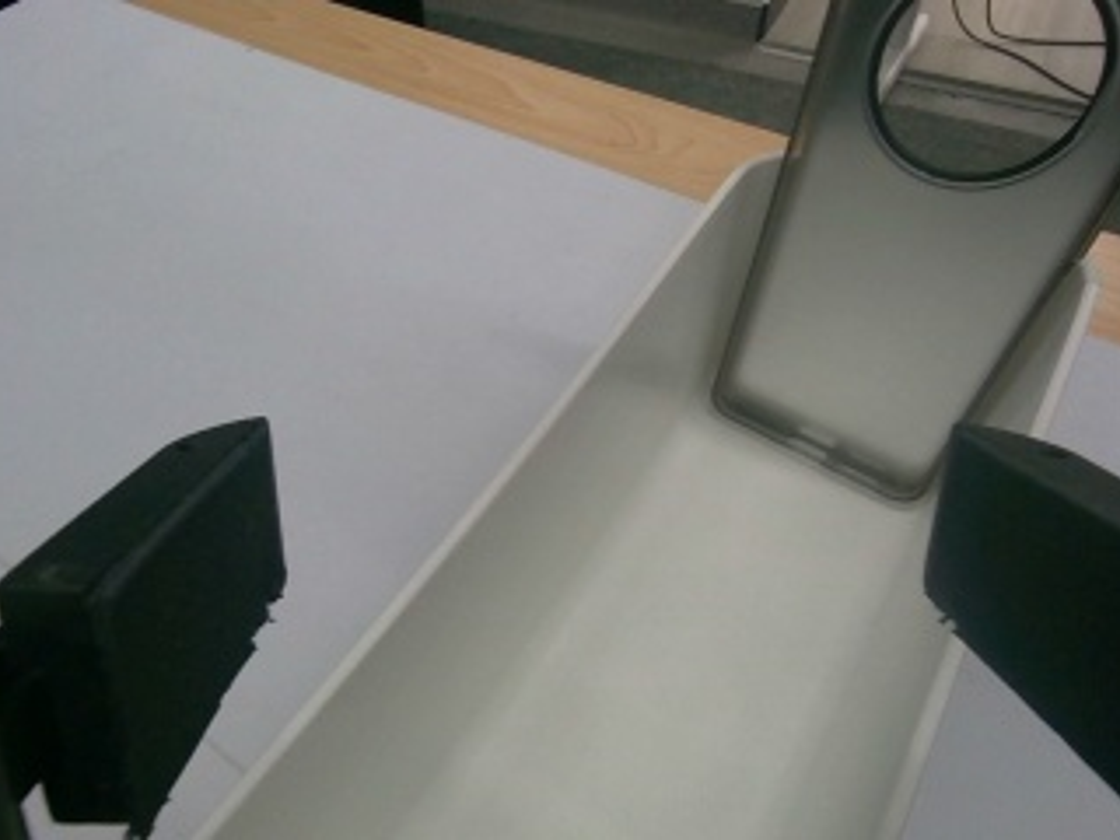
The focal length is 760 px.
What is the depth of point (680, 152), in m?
0.423
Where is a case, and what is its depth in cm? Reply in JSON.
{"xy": [918, 295], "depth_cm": 22.2}
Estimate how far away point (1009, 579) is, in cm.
8.4
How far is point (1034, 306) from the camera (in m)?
0.205
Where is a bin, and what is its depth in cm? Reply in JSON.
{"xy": [495, 526], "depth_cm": 17.8}
